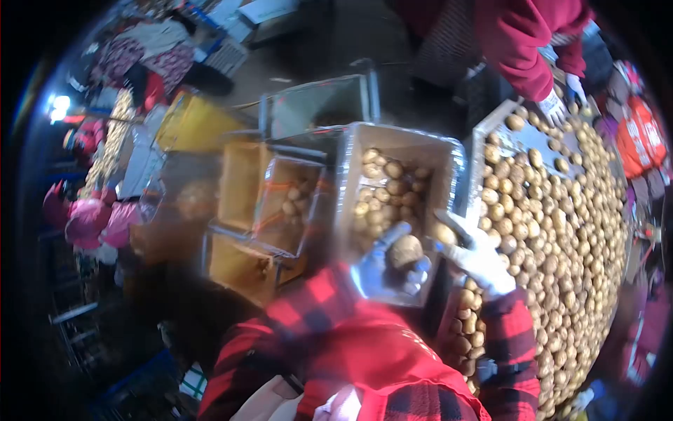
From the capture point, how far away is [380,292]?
1.153 ft

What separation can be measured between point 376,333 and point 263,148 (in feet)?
1.862

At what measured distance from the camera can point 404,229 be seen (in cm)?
32.0

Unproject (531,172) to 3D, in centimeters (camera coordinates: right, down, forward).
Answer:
(46.3, -15.9, 39.2)

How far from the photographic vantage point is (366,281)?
13.83 inches

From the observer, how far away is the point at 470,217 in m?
0.424

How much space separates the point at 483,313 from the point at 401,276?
16.6cm

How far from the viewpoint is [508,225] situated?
1.376 ft

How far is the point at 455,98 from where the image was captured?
92.1cm

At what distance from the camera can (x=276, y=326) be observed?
1.018ft

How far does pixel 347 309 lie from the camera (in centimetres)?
33.7

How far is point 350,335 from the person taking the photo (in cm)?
32.5

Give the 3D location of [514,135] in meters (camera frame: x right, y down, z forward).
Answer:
(0.453, -0.272, 0.423)

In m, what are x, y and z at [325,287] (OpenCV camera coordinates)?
(-0.041, 0.086, 0.343)
